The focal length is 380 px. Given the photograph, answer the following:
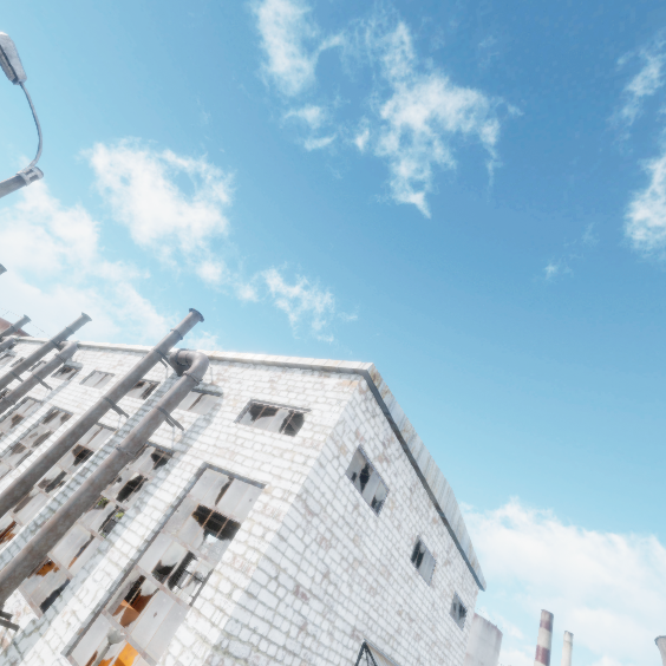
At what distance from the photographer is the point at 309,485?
33.2ft

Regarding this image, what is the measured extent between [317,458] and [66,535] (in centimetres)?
1040

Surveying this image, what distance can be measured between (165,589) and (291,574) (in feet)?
9.99

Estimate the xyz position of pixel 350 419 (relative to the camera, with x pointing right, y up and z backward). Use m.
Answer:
(0.54, -2.67, -11.53)

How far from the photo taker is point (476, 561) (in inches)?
814

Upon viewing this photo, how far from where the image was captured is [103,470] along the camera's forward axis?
472 inches

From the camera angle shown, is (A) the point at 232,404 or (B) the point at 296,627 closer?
(B) the point at 296,627

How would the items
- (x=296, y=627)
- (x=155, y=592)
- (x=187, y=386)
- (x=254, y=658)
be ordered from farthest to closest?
(x=155, y=592), (x=187, y=386), (x=296, y=627), (x=254, y=658)

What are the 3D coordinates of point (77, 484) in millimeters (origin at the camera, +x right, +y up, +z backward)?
(-9285, -5557, -14128)

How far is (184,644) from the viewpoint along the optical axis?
8135 mm

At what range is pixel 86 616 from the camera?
9690mm

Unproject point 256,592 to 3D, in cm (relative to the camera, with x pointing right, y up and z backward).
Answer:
(-172, -591, -874)

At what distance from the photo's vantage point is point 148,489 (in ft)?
40.3

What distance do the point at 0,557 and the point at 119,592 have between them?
5.34 metres

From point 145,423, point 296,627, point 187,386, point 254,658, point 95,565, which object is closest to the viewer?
point 254,658

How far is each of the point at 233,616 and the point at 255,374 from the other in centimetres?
781

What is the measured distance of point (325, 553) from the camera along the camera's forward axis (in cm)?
1069

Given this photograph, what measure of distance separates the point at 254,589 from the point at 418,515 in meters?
8.75

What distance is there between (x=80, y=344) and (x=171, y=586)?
20451 millimetres

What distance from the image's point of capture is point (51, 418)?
20.9 meters

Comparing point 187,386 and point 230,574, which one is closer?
point 230,574

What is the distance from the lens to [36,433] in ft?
67.0

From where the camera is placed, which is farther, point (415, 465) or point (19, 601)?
point (415, 465)
